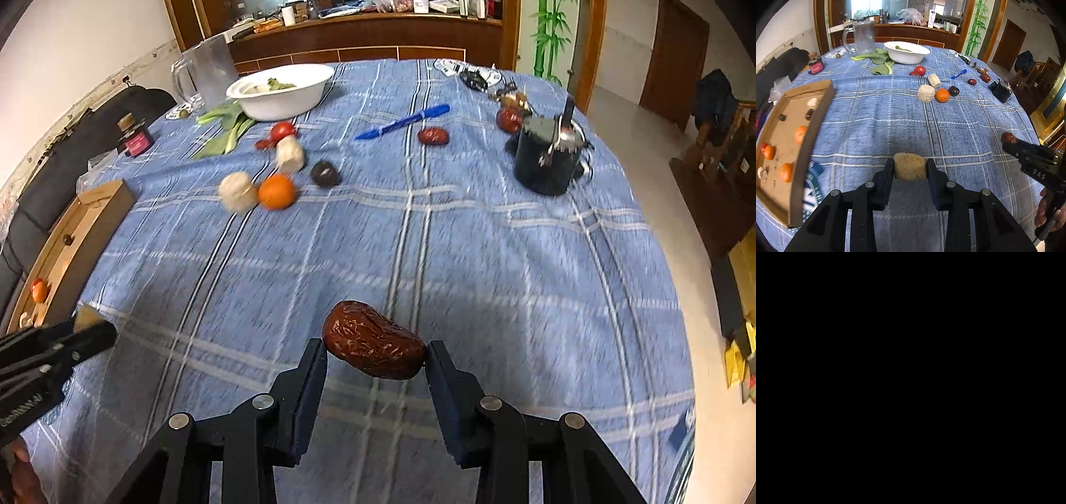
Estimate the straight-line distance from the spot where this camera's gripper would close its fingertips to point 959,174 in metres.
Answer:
0.090

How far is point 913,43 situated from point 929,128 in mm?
861

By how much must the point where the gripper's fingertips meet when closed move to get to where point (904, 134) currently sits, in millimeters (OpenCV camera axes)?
(-10, -28, 66)

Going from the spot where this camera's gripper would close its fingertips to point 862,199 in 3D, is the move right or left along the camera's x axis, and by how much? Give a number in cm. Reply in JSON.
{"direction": "left", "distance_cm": 2.7}

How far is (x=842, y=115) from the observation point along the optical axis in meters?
0.207

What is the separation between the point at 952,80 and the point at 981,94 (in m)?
0.105

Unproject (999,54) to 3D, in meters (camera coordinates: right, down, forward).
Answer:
(3.222, -2.767, 2.730)

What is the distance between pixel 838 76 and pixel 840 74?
0.045ft

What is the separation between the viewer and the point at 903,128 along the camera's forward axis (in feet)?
0.666

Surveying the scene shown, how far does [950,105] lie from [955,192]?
0.218 meters

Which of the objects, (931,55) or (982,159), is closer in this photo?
(982,159)

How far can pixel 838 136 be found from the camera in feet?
0.590

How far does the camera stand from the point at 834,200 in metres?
0.053

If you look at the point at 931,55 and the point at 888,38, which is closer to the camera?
the point at 931,55

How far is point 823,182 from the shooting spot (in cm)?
13.0

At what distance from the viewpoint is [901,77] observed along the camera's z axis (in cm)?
28.3

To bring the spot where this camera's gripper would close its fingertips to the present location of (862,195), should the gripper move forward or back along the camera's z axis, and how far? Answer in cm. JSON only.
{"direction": "back", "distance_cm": 7.0}

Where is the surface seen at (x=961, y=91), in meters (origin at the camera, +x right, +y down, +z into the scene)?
(0.138, -0.104, 0.289)

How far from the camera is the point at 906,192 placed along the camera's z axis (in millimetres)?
144

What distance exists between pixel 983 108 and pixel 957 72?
0.561 ft

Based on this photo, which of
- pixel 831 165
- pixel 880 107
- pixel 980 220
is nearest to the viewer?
pixel 980 220

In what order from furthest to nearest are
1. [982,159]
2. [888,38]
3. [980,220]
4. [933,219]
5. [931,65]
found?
[888,38] > [931,65] > [982,159] > [933,219] > [980,220]

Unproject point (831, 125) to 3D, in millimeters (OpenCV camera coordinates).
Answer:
(-150, -9, 191)

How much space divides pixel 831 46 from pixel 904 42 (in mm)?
1313

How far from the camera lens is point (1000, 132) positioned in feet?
0.729

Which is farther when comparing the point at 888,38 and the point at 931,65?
the point at 888,38

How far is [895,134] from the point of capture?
19.4 centimetres
